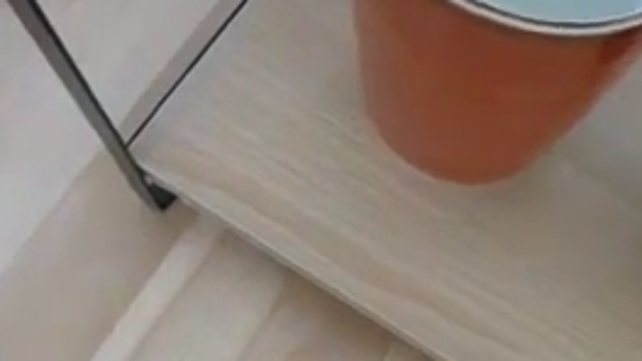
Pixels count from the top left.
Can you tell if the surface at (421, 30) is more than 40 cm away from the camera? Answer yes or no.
No.
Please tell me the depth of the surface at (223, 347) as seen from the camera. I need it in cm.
30.9 cm.
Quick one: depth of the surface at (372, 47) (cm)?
23.7 cm.
